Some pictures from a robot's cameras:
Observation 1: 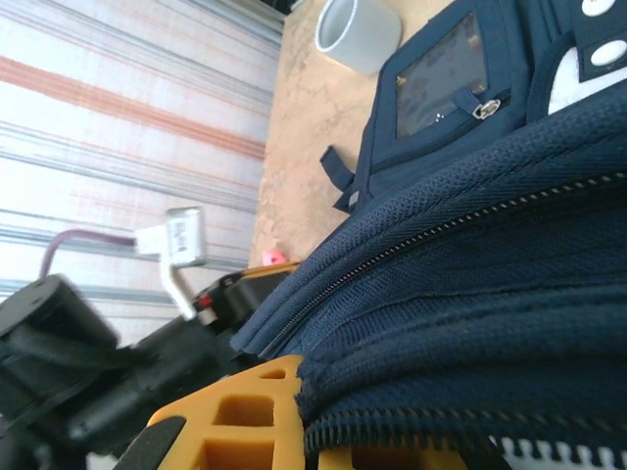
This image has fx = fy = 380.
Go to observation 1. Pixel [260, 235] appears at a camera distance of 648 millimetres.
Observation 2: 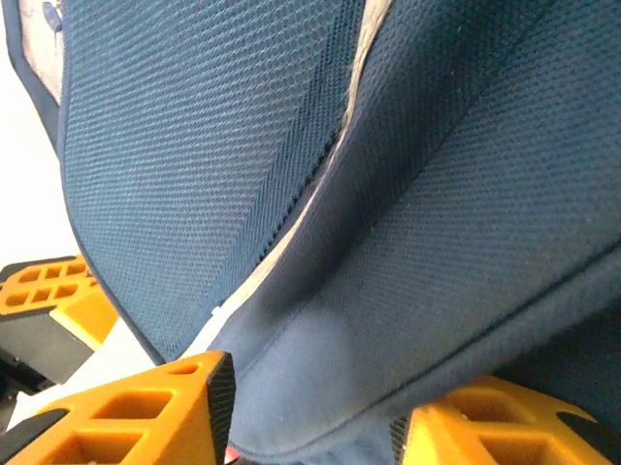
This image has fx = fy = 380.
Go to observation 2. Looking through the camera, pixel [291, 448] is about 98 millimetres away.
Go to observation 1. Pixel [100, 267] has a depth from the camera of 599 millimetres.
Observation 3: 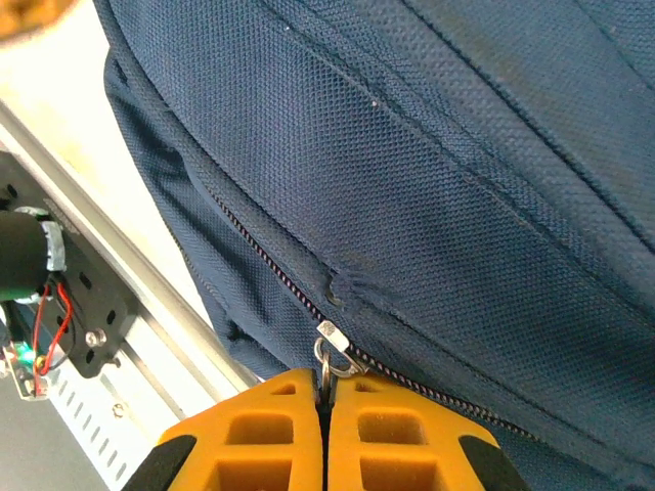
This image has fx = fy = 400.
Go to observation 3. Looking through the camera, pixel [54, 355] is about 286 millimetres away.
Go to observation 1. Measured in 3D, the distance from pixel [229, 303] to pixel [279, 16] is 704 millimetres.
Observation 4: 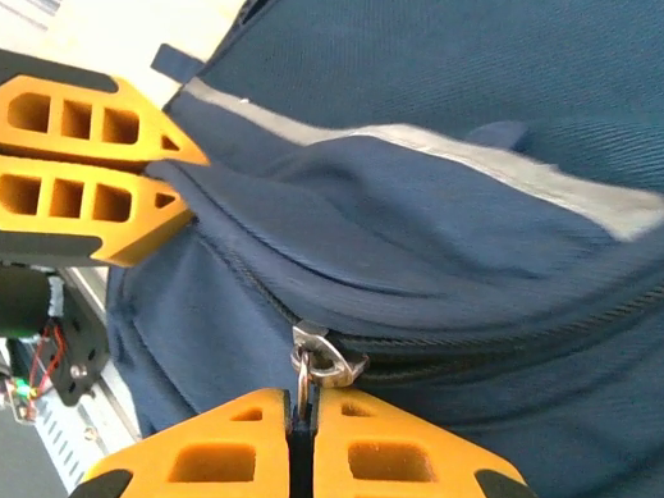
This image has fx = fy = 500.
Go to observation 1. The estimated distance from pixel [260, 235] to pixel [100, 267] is 255 millimetres.
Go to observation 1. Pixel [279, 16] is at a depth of 753 millimetres.
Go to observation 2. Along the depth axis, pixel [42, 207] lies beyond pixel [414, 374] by 512 millimetres.
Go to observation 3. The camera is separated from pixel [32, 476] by 309 millimetres.
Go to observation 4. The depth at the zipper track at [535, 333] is 89 millimetres.
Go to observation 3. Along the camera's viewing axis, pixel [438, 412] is 70 millimetres out.
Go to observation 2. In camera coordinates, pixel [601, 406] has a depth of 64 millimetres.
